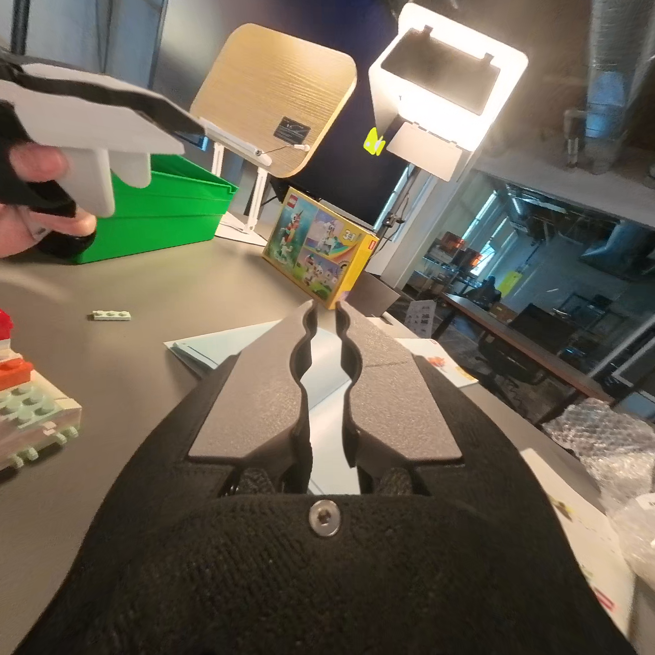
Judging from the image, how far is the grey table located at (141, 354) from the spot at (635, 309)?
[A] 0.86 metres
[B] 6.60 metres
[C] 3.35 metres
[D] 1.70 metres
B
Of the spot at (370, 409) and the spot at (635, 309), which lies nearer to the camera?
[A] the spot at (635, 309)
[B] the spot at (370, 409)
B
what depth is the grey table located at (141, 354) at
[A] 0.11 metres
[B] 0.06 metres
[C] 0.21 metres
C
What depth would a depth sensor at the camera report for the spot at (603, 321)?
[A] 4.65 metres
[B] 3.03 metres
[C] 7.13 metres
[D] 1.98 metres
A
Depth comparison between the spot at (183, 247) and the spot at (610, 91): which is farther?
[A] the spot at (183, 247)
[B] the spot at (610, 91)
B
